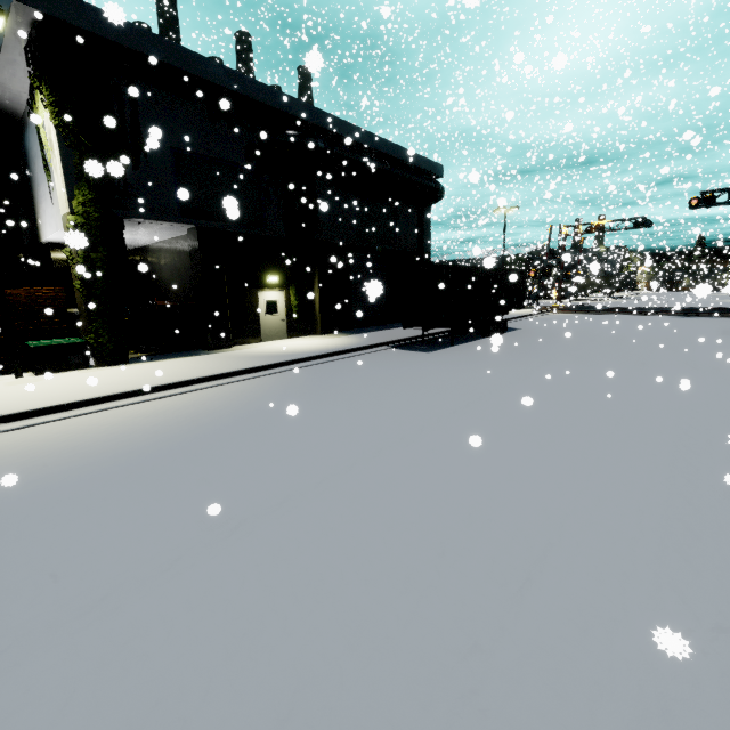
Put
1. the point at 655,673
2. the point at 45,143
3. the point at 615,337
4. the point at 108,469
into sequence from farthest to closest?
the point at 615,337, the point at 45,143, the point at 108,469, the point at 655,673

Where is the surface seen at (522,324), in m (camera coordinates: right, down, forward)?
(11.02, -2.82, 25.45)

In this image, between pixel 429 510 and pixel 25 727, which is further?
pixel 429 510

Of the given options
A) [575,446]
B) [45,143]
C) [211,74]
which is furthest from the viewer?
[211,74]

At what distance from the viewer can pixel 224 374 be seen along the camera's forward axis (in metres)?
11.1

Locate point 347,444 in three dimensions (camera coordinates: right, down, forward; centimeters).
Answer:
(-31, 138, 634)

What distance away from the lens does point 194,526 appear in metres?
4.20

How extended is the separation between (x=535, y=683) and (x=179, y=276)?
18.7 m

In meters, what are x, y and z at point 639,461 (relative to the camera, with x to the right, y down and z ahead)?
(4.14, 1.46, 5.51)

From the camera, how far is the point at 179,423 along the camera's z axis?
7.55 meters

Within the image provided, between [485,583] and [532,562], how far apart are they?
576 millimetres

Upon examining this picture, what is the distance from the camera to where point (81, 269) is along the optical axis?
226 inches

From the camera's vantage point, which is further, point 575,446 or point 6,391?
point 6,391

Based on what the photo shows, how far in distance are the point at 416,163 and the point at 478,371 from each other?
17150 millimetres

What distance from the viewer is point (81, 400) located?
27.9ft

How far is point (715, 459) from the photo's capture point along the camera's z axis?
552 cm

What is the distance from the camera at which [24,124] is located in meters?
15.5

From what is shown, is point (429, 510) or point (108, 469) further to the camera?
point (108, 469)

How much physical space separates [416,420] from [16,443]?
24.7 ft

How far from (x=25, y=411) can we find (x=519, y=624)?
9839mm

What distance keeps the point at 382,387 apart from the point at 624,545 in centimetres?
675

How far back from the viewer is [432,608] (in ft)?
10.00

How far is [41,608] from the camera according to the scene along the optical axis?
10.3ft
